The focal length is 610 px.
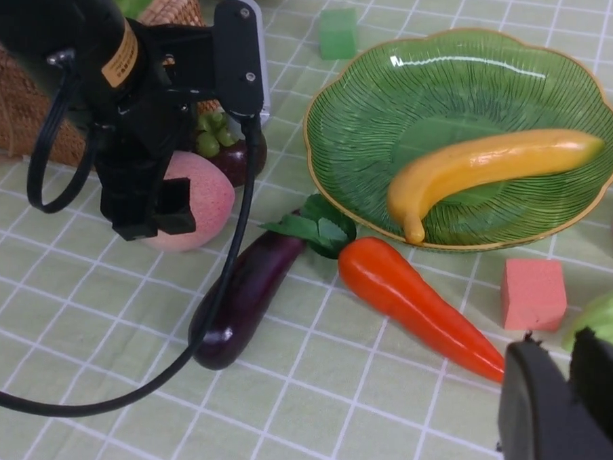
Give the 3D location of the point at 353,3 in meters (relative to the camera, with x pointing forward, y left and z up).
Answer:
(0.699, -0.053, 0.255)

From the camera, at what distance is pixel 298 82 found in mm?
624

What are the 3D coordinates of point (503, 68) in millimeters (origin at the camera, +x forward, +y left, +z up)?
(553, -177, 145)

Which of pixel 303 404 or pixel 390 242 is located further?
pixel 390 242

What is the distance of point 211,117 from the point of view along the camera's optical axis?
50.1cm

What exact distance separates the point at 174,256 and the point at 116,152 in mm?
161

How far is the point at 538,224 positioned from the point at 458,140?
117 millimetres

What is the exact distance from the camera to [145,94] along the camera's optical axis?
1.102 ft

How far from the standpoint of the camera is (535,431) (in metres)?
0.08

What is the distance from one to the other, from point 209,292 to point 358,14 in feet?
1.30

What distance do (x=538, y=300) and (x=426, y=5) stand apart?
0.41 m

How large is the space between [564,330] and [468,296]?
6.7 cm

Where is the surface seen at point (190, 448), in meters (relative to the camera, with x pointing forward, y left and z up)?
(0.404, 0.076, -0.143)

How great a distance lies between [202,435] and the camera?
40.7 cm

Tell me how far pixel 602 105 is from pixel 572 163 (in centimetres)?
6.5

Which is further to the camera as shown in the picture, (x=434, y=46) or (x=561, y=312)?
(x=434, y=46)

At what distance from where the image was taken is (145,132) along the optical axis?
348mm

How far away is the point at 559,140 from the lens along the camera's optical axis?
46.5 centimetres

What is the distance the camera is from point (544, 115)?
534 mm

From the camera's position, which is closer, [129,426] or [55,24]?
[55,24]

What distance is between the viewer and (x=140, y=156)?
36.4 centimetres

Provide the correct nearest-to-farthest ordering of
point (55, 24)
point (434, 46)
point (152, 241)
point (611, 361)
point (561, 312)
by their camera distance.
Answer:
point (611, 361) → point (55, 24) → point (561, 312) → point (152, 241) → point (434, 46)

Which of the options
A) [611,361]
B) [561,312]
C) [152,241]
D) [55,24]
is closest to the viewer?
[611,361]
